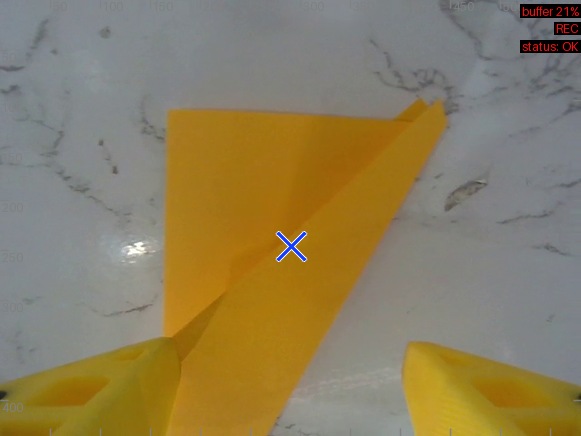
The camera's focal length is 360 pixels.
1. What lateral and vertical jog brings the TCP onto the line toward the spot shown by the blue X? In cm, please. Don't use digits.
Left: zero centimetres and up: two centimetres
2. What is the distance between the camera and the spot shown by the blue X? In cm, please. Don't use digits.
Eleven centimetres
